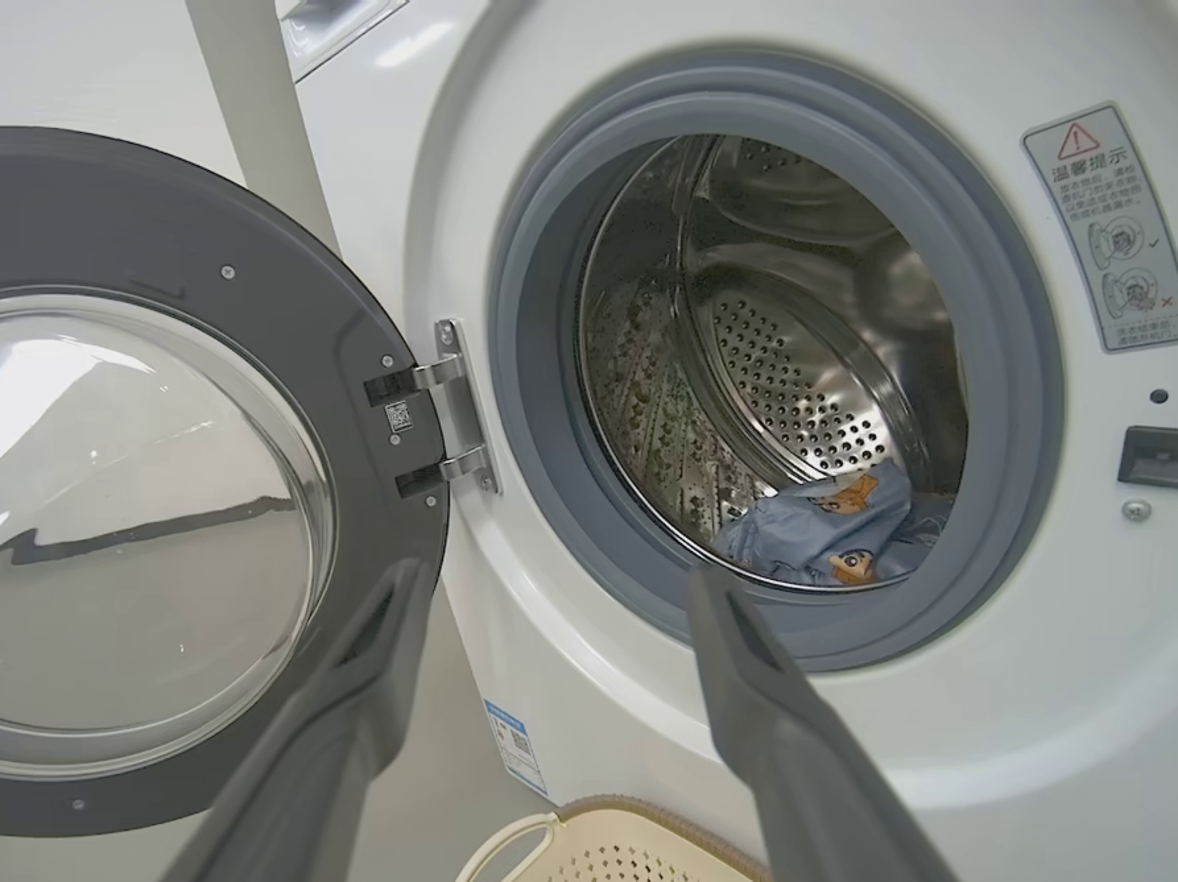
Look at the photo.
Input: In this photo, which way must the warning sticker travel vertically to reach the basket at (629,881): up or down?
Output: down
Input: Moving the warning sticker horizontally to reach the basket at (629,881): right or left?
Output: left
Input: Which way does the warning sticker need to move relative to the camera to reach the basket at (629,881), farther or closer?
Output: farther
